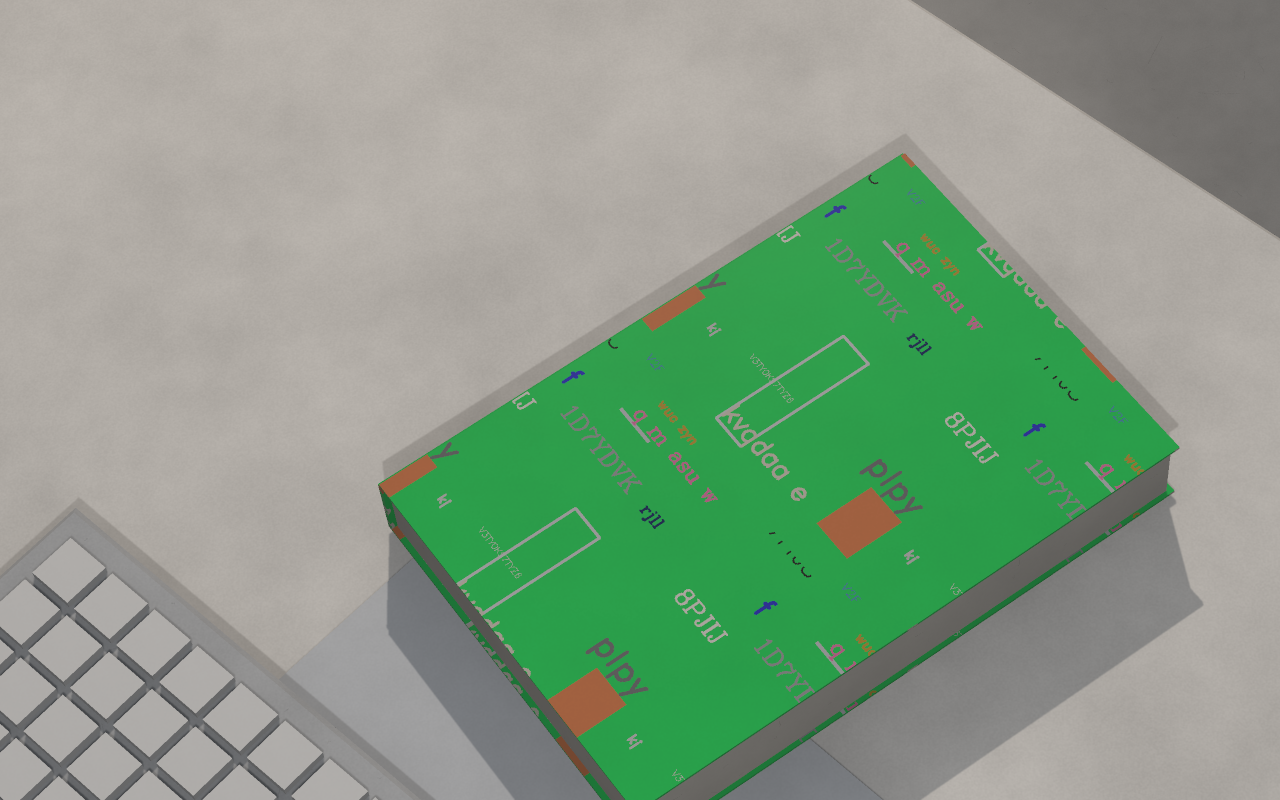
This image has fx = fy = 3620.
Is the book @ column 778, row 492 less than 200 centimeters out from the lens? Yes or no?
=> Yes
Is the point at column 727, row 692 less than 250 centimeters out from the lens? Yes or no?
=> Yes
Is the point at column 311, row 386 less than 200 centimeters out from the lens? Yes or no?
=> Yes
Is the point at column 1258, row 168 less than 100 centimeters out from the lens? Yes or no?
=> No
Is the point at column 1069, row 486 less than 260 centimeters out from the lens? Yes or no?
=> Yes
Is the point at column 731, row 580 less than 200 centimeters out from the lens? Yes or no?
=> Yes
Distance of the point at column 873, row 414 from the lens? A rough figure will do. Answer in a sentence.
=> It's 110 centimeters away.
